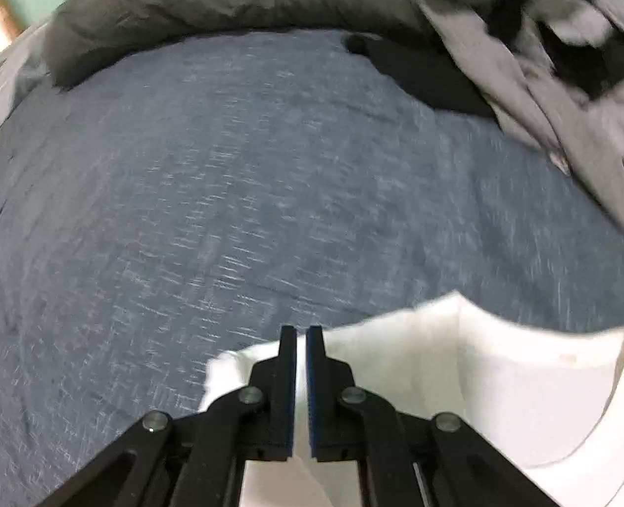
[request] What's the camera's distance to the spot at 225,437? Tell me briefly.
[reply] The camera is 6.1 centimeters from the spot at 225,437.
[request] What's the camera's distance to the spot at 415,497? Tell me briefly.
[reply] The camera is 4.3 centimeters from the spot at 415,497.
[request] What's the camera's distance to the spot at 266,203? Tell me briefly.
[reply] The camera is 22.5 centimeters from the spot at 266,203.
[request] What's the camera's distance to the spot at 117,331? Tell me briefly.
[reply] The camera is 18.2 centimeters from the spot at 117,331.
[request] What's the camera's distance to the spot at 161,313? Tell me briefly.
[reply] The camera is 18.7 centimeters from the spot at 161,313.
[request] What's the camera's distance to the spot at 499,195? Tell me briefly.
[reply] The camera is 22.3 centimeters from the spot at 499,195.
